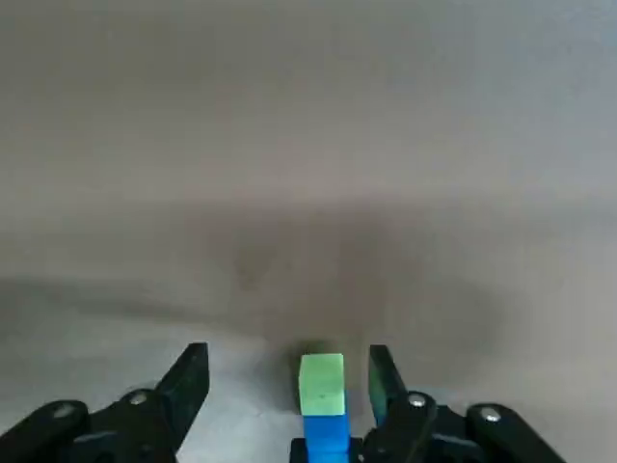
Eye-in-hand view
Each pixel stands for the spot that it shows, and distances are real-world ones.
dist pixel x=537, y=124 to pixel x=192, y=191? Approximately 14.6 cm
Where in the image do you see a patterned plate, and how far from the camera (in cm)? I don't see any patterned plate in this image.
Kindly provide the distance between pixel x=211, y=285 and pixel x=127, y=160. Approximately 6.6 cm
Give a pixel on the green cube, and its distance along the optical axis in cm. x=320, y=383, 15.4 cm
